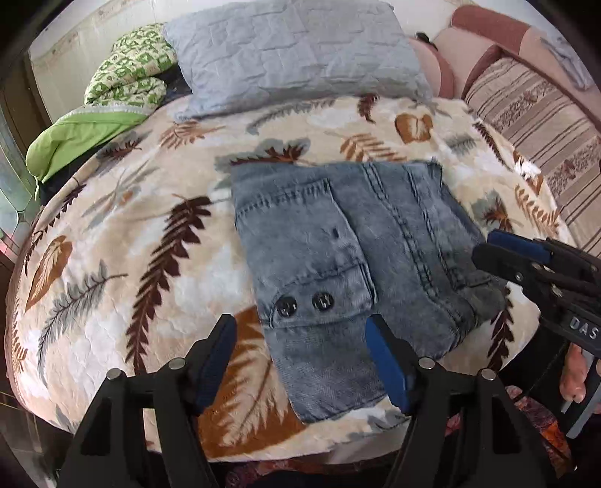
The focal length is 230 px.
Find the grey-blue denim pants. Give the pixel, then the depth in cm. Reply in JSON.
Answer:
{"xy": [349, 263], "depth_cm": 16.0}

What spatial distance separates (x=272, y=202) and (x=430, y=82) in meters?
0.791

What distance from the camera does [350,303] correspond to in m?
0.149

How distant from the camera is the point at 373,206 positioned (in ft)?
0.592

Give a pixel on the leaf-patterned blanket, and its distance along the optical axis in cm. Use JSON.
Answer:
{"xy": [124, 263], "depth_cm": 21.0}

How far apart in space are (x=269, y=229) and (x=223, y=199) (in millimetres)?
115

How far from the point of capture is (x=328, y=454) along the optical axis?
0.144 m

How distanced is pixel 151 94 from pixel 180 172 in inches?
13.90

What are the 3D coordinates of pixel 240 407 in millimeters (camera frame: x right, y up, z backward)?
(-47, -120, -152)

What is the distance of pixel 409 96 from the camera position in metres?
0.468

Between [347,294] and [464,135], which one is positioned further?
[464,135]

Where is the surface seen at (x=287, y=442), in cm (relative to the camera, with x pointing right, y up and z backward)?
(-0.9, -15.3, -14.5)

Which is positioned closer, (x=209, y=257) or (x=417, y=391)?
(x=417, y=391)

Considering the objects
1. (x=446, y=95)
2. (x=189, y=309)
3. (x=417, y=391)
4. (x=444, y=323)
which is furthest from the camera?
(x=446, y=95)

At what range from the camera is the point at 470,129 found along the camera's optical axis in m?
0.417

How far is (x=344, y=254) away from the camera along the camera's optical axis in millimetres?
163

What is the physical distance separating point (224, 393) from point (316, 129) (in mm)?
403

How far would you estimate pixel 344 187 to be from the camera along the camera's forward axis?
193 millimetres

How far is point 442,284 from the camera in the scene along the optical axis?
5.88 inches
